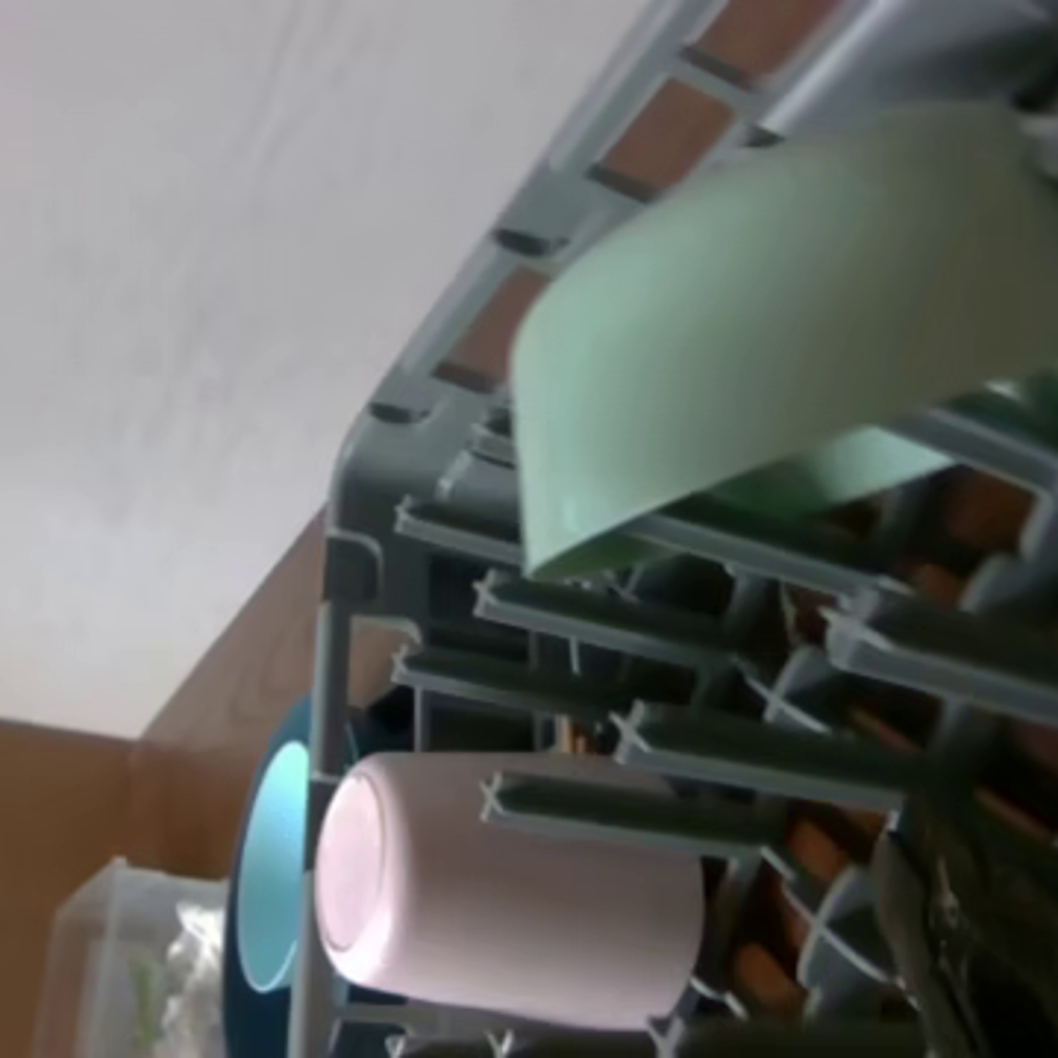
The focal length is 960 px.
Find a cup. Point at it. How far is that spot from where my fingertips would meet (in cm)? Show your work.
Where the fingertips would meet: pixel (397, 875), depth ≈ 9.5 cm
Cup: pixel (498, 883), depth ≈ 22.3 cm
Forward = object depth - fingertip depth = 22.3 - 9.5 = 12.8 cm
Right of the fingertips ≈ 2.3 cm
Down from the fingertips ≈ 4.9 cm
Total distance = √(forward² + right² + down²) = √(12.8² + 2.3² + 4.9²) = 13.9 cm
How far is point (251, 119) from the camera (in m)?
0.44
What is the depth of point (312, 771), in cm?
31.3
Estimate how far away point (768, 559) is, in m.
0.22
